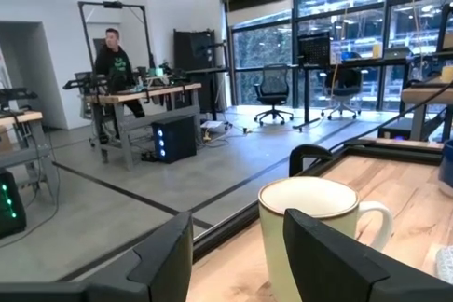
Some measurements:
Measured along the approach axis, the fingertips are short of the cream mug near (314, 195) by 17cm.
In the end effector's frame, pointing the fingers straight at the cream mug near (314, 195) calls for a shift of 9cm to the right and 7cm down.
